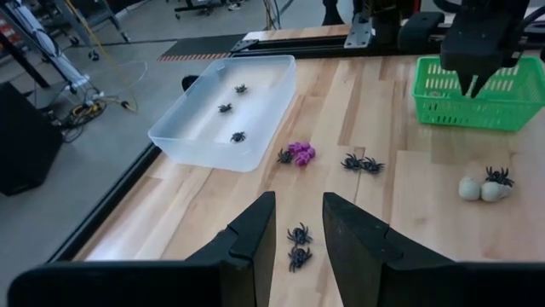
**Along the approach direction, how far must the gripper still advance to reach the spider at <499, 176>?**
20.1 cm

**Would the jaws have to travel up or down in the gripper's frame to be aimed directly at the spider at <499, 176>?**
down

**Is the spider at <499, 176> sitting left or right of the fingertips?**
right

